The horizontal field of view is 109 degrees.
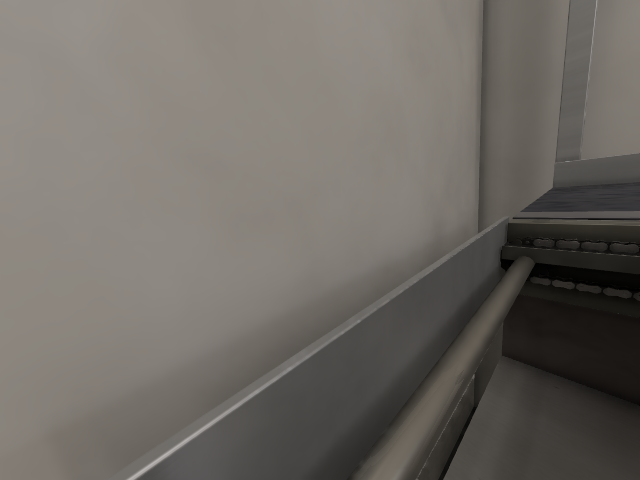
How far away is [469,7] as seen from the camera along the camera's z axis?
45.5 centimetres

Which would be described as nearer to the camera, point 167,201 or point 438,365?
point 438,365

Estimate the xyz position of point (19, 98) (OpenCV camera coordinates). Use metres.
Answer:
(-0.146, -0.069, 0.112)

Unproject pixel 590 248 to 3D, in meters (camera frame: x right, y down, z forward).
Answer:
(0.190, 0.006, 0.162)

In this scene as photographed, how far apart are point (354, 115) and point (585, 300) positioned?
0.266 m

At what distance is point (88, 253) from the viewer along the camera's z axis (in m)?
0.132

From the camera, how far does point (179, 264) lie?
0.532 feet

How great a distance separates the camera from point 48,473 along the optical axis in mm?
128

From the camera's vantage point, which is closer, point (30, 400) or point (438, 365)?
point (438, 365)

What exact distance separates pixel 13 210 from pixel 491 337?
237mm

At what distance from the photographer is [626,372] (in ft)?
0.561

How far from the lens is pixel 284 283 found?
0.726 ft

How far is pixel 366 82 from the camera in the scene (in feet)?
0.902

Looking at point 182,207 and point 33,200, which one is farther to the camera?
point 182,207

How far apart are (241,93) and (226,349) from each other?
205 millimetres

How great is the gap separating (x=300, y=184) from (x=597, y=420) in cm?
28.8

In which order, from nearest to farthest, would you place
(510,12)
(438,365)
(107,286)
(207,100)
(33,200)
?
(438,365), (33,200), (107,286), (207,100), (510,12)

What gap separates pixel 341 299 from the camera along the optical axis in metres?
0.277

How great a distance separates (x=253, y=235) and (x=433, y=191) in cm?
35.1

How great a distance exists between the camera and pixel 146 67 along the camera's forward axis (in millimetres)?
142

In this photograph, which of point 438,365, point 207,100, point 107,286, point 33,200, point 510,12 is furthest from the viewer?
point 510,12

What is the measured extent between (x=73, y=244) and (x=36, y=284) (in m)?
0.025

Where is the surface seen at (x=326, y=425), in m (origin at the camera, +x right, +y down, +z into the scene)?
(0.002, 0.056, 0.070)
